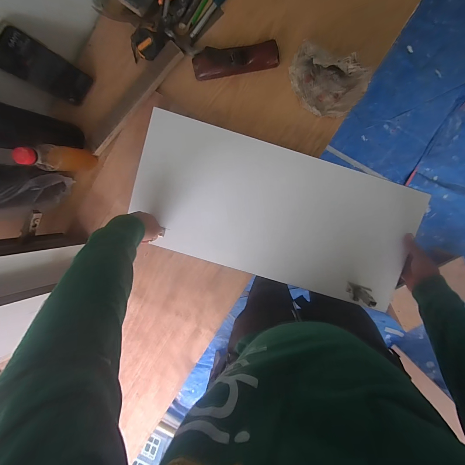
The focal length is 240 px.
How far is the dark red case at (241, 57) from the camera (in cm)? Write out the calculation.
Edge pixels: (192, 65), (279, 51)
Physical size ≈ 20.0 cm
Size in the image = √((279 − 192)² + (65 − 51)²) = 88 px
Depth = focal length × physical size ÷ size in the image = 240 × 20.0 ÷ 88 = 54.5 cm
